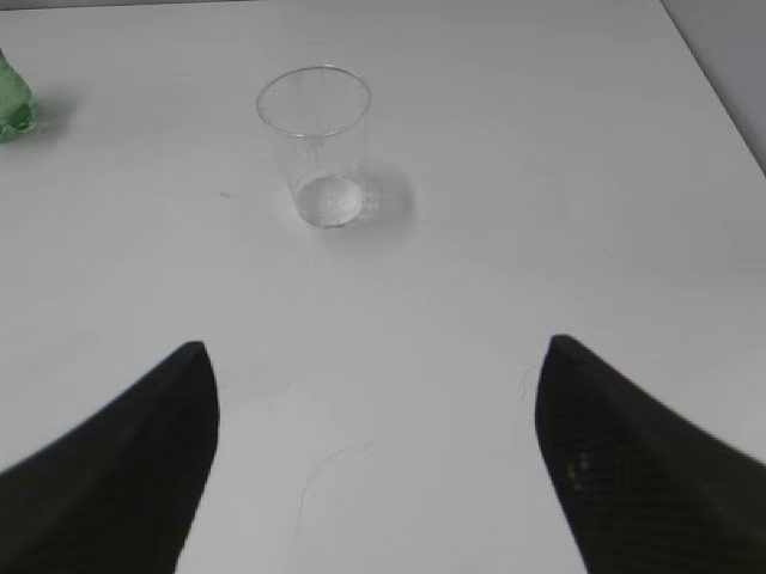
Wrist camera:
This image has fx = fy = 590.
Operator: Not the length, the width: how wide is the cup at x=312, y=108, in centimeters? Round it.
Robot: 6 centimeters
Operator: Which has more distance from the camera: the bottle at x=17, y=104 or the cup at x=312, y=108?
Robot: The bottle
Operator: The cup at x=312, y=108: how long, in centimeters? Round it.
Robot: 11 centimeters
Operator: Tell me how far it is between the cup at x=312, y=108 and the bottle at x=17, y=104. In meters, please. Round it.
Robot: 0.26 meters
